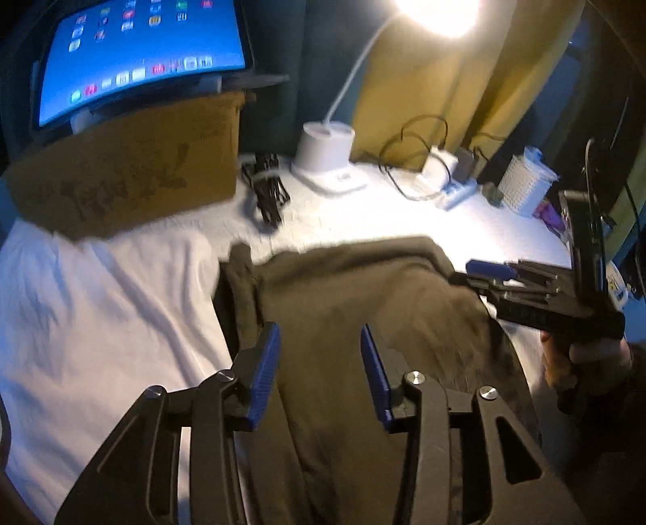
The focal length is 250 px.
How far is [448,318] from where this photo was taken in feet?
0.600

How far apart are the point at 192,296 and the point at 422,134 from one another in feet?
1.394

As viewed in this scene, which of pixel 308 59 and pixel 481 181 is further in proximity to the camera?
pixel 481 181

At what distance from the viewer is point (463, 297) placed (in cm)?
18.8

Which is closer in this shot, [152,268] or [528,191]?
[152,268]

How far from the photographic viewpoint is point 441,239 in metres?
0.319

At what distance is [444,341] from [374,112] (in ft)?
1.146

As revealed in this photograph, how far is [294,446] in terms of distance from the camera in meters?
0.114

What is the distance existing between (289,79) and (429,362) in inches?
13.95

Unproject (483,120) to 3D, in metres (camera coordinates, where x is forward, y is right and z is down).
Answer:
(0.359, 0.328, -0.296)

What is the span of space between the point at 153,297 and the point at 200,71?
213 mm

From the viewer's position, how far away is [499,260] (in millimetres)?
320

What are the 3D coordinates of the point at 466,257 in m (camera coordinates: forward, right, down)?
(0.305, 0.202, -0.014)

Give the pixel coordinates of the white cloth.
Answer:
[101, 306]

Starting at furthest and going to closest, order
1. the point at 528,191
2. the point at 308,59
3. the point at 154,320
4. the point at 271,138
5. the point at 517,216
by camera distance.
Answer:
the point at 517,216
the point at 528,191
the point at 271,138
the point at 308,59
the point at 154,320

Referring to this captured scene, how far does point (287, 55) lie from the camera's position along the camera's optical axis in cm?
22.3

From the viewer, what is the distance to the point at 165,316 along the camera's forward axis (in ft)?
0.477

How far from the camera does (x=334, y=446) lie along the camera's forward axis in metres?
0.122
